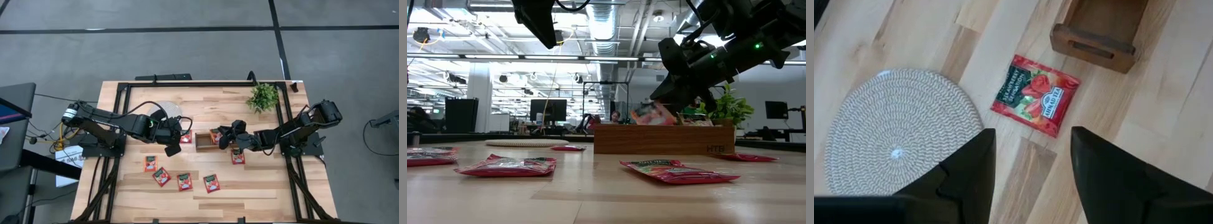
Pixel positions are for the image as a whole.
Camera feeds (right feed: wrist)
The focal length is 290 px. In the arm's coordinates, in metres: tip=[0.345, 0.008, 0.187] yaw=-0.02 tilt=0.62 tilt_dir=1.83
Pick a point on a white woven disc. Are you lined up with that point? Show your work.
White woven disc: pixel (899, 133)
Where the gripper would land, going straight down: (1056, 156)
Error right in the picture ≈ -0.173 m
Error up in the picture ≈ 0.026 m
Picture right, in the arm's axes = (cos(yaw), sin(yaw)) = (cos(-0.02), sin(-0.02)) = (1.000, -0.020)
Picture up, in the arm's axes = (-sin(yaw), cos(yaw)) = (0.020, 1.000)
Move = error right × picture right + error up × picture up = -0.173 × (1.000, -0.020) + 0.026 × (0.020, 1.000) = (-0.172, 0.029) m
Target = tip + move = (0.345, 0.008) + (-0.172, 0.029) = (0.173, 0.037) m
Length of the move = √((-0.172)² + 0.029²) = 0.174 m
Lined up (within 0.02 m)? 0.174 ≥ 0.02, so no
